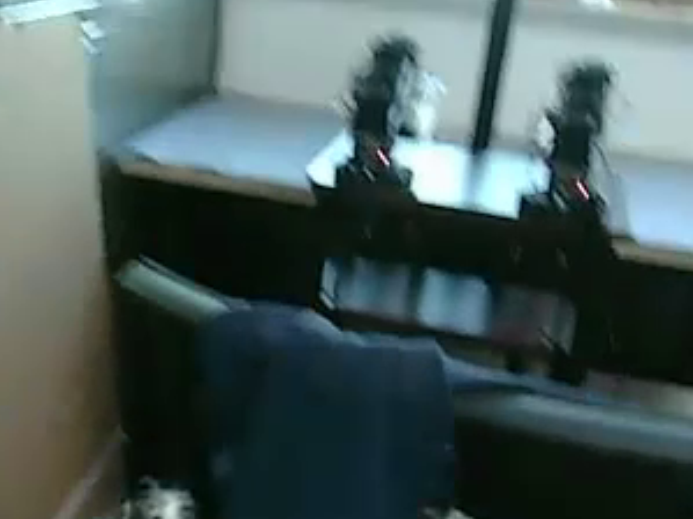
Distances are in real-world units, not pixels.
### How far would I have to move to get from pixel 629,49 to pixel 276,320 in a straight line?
1.55 m

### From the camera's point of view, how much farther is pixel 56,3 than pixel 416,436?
0.86 m

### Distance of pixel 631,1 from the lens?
1.99 m

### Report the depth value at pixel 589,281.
1.69 m

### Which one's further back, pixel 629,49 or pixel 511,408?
pixel 629,49

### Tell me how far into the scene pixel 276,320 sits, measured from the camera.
0.61 m

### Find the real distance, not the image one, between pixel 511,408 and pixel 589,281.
1.12 m

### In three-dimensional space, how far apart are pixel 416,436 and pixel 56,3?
1.06 m

